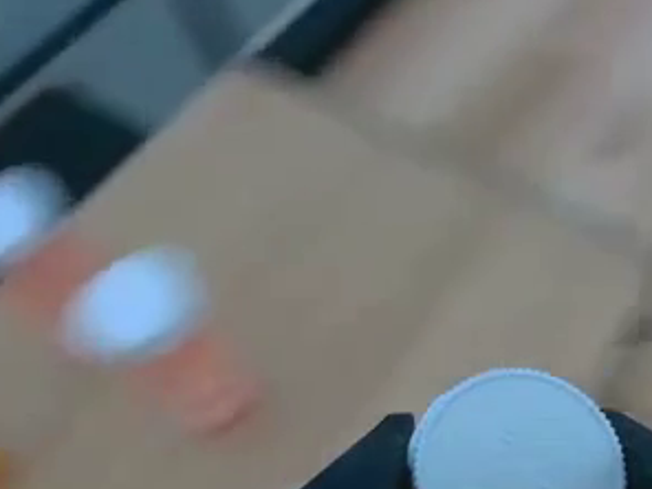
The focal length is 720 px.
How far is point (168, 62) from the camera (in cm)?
161.6
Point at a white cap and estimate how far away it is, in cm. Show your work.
Position in the image: (512, 448)
Opposite edges: (413, 476), (624, 476)
Apparent span = 624 − 413 = 211 px
True span ≈ 2.6 cm
Depth = focal length × true span ÷ apparent span = 720 × 2.6 ÷ 211 = 8.9 cm
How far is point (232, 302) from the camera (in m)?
0.241
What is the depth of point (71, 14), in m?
1.739
